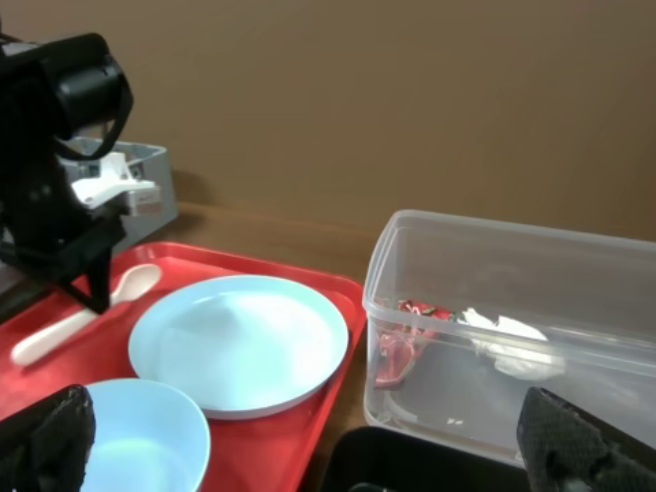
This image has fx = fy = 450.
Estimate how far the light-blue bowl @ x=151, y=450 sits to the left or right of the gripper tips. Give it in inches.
left 4.0 inches

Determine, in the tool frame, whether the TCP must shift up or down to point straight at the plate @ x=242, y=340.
down

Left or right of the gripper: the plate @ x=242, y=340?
left

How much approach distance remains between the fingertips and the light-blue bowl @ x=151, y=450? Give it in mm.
around 131 millimetres

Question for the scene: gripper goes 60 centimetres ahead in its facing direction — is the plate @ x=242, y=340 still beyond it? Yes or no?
no

